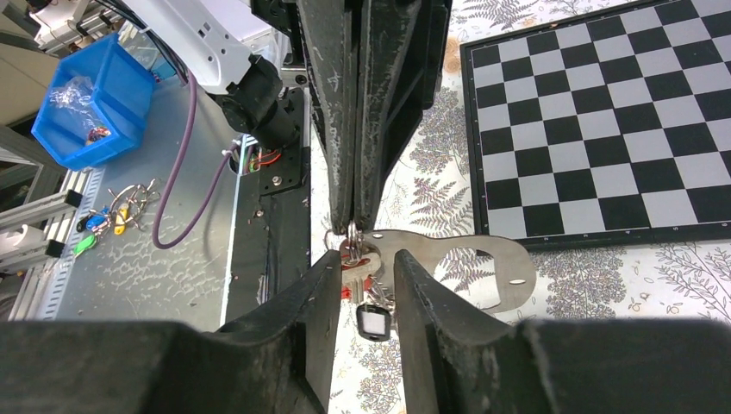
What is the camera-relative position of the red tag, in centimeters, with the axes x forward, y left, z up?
(16.5, -0.1, -3.1)
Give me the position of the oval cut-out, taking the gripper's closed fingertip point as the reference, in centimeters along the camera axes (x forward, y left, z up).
(25.1, -12.4, -4.2)
